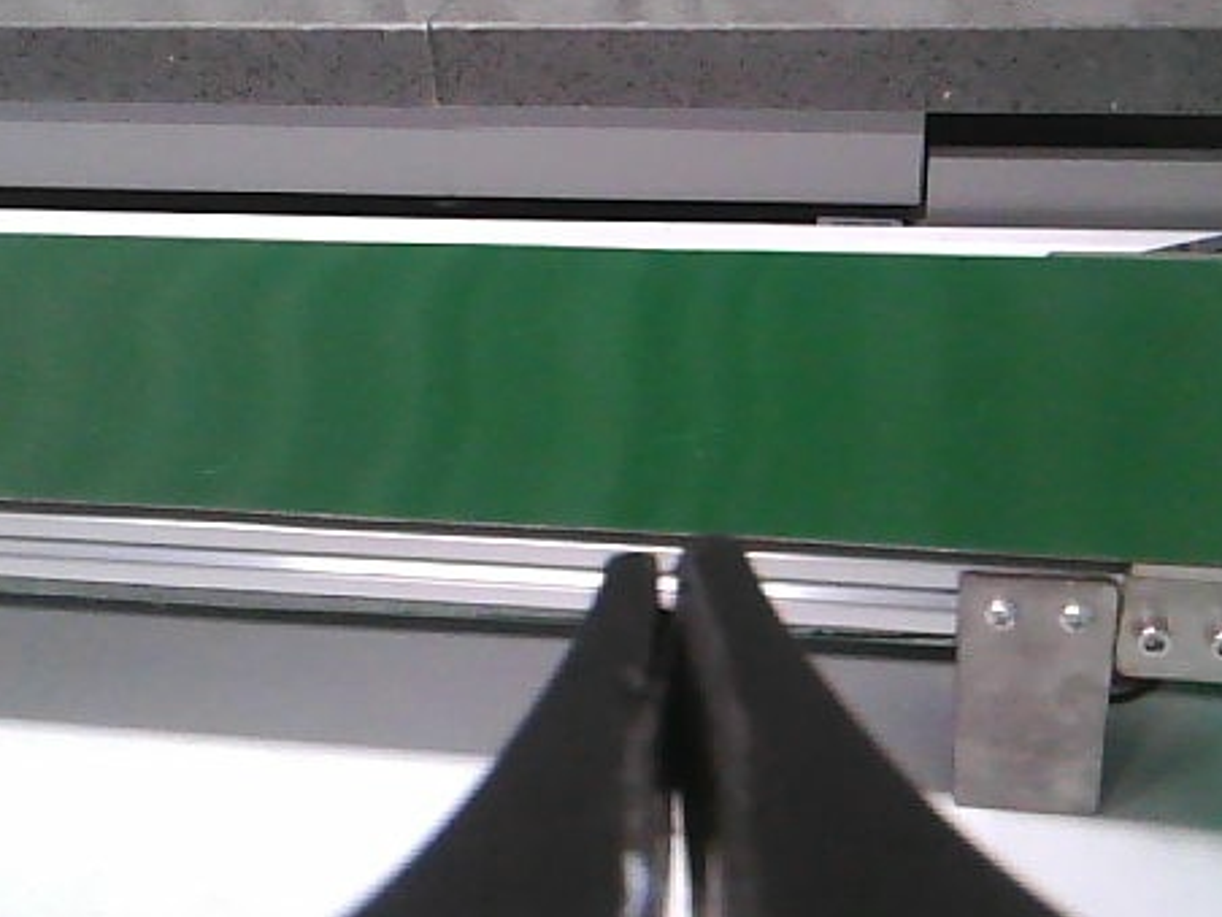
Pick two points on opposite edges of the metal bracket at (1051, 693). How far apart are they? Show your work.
Real size ≈ 3.2 cm
Edge pixels: (958, 689), (1107, 696)
Size in pixels = √((1107 - 958)² + (696 - 689)²) = 149 px
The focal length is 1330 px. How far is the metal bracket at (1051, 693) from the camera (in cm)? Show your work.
Depth = focal length · real size / size in pixels = 1330 · 3.2 / 149 = 28.6 cm
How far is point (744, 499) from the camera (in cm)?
31.4
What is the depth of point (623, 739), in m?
0.08
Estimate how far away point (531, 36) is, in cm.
58.8
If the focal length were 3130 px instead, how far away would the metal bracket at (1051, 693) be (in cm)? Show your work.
Depth = focal length · real size / size in pixels = 3130 · 3.2 / 149 = 67.2 cm
